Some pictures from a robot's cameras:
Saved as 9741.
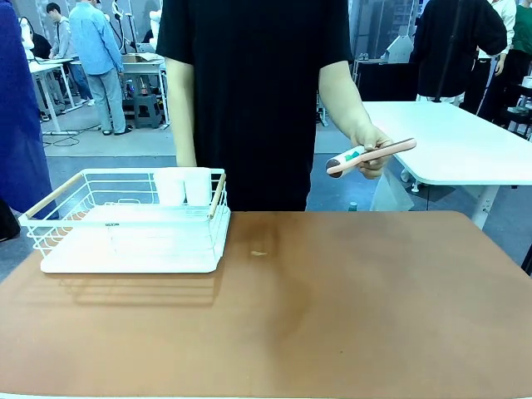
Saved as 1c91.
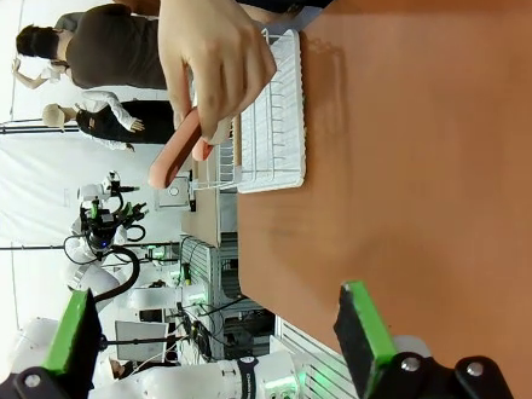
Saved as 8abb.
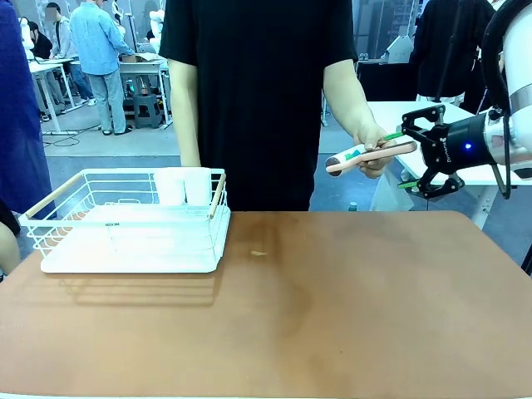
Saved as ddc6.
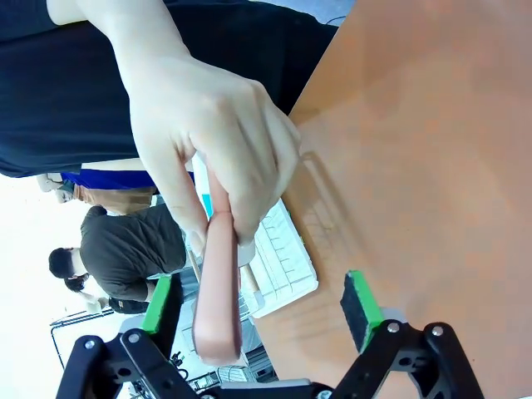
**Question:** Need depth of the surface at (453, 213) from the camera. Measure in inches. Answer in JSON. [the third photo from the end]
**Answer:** {"result_in": 18.2}

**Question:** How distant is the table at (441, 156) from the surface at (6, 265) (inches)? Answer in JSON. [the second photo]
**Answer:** {"result_in": 163.5}

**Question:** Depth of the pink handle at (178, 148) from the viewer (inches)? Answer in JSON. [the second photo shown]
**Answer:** {"result_in": 15.0}

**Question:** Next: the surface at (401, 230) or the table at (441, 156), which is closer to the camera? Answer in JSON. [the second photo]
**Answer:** {"result": "table at (441, 156)"}

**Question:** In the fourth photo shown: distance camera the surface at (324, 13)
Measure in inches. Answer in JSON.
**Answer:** {"result_in": 52.6}

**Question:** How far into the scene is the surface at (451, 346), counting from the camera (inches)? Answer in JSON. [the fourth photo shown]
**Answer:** {"result_in": 3.2}

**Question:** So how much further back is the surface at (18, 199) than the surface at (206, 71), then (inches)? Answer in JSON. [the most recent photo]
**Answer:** {"result_in": 129.2}

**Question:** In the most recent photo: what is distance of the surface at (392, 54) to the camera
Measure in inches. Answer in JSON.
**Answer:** {"result_in": 13.3}

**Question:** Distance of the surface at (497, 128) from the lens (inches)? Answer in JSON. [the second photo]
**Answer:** {"result_in": 15.6}

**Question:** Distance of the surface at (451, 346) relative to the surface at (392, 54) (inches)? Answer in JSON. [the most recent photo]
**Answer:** {"result_in": 14.6}

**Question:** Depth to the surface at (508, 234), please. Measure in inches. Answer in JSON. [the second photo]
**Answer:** {"result_in": 15.2}

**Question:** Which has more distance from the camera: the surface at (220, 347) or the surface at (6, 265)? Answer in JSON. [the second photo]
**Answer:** {"result": "surface at (6, 265)"}

